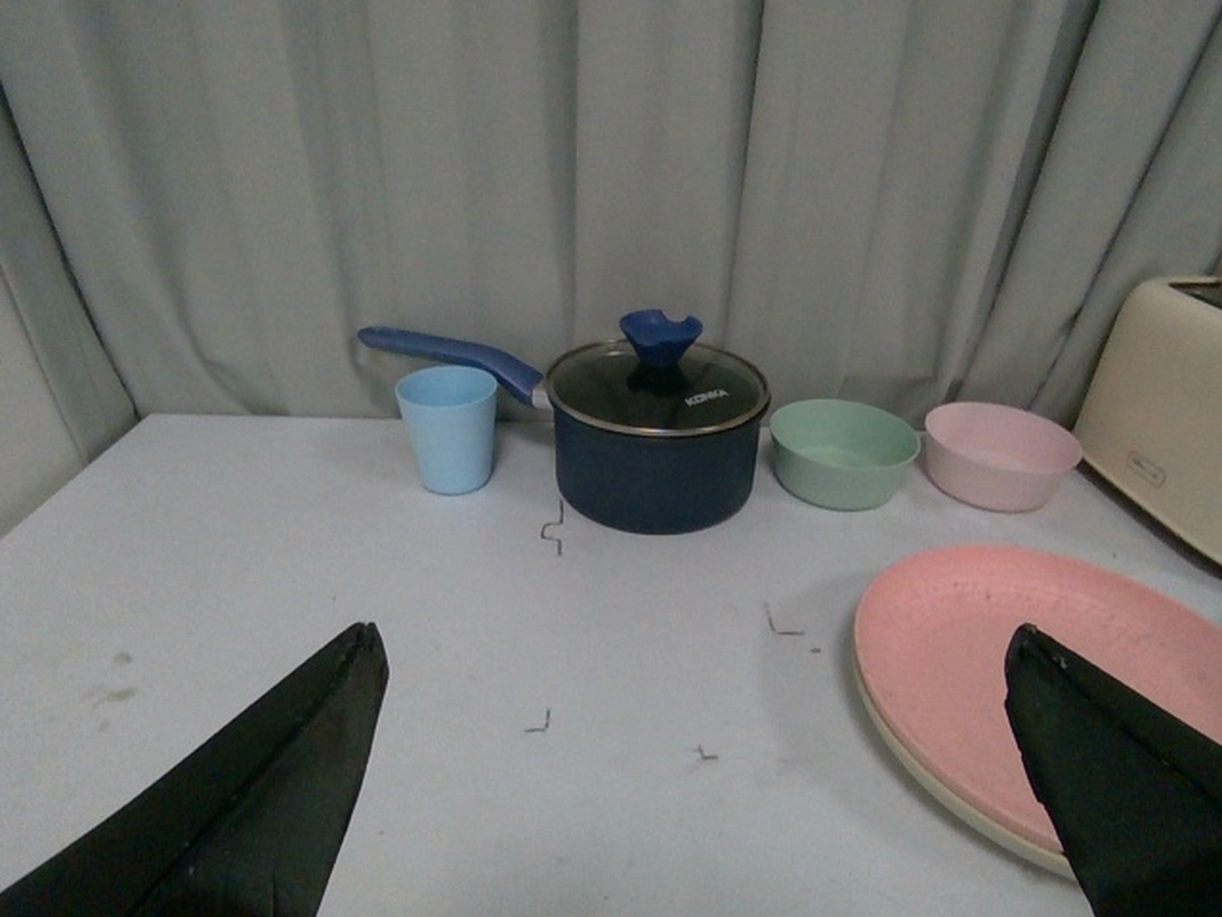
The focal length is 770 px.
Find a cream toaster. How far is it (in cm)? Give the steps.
Position in the image: (1148, 430)
Opposite edges: (1148, 281), (1148, 512)
Size in the image = 512 − 281 = 231 px
Real size ≈ 18.1 cm
Distance = focal length × real size ÷ size in the image = 770 × 18.1 ÷ 231 = 60.3 cm
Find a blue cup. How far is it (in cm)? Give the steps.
Position in the image: (455, 434)
Opposite edges: (446, 365), (446, 493)
Size in the image = 493 − 365 = 128 px
Real size ≈ 10.2 cm
Distance = focal length × real size ÷ size in the image = 770 × 10.2 ÷ 128 = 61.4 cm
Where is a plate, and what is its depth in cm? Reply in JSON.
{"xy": [940, 616], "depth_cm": 46.9}
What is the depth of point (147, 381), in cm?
68.2
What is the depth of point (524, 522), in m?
0.581
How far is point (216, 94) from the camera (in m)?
0.528
